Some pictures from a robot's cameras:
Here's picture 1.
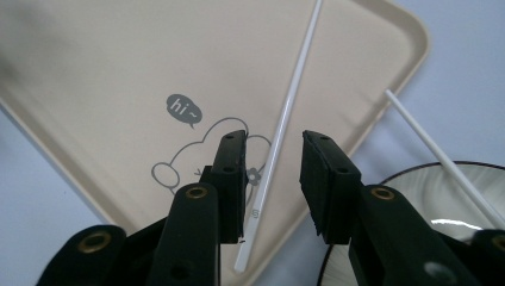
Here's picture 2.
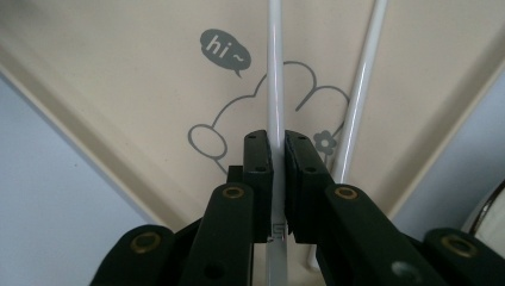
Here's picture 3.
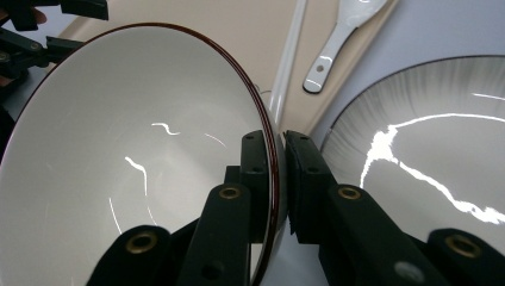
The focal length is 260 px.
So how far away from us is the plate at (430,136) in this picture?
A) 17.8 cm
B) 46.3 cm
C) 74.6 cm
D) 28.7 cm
A) 17.8 cm

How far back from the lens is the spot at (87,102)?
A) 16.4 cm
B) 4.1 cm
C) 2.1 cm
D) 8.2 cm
A) 16.4 cm

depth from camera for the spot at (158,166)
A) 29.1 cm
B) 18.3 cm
B) 18.3 cm

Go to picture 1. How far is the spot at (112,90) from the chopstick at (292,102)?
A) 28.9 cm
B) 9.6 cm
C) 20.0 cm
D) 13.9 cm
D) 13.9 cm

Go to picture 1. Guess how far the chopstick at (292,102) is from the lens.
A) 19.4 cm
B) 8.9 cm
A) 19.4 cm

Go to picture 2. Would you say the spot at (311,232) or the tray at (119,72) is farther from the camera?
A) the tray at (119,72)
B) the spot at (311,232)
A) the tray at (119,72)

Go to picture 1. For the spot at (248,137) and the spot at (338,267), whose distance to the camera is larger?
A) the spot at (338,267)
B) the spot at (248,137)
B) the spot at (248,137)

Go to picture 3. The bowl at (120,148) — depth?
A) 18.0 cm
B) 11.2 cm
A) 18.0 cm

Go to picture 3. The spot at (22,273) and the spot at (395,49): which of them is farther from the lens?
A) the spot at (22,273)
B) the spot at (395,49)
B) the spot at (395,49)

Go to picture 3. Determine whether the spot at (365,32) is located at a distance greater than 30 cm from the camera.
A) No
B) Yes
A) No

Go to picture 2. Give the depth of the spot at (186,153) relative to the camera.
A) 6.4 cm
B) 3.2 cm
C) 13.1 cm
C) 13.1 cm

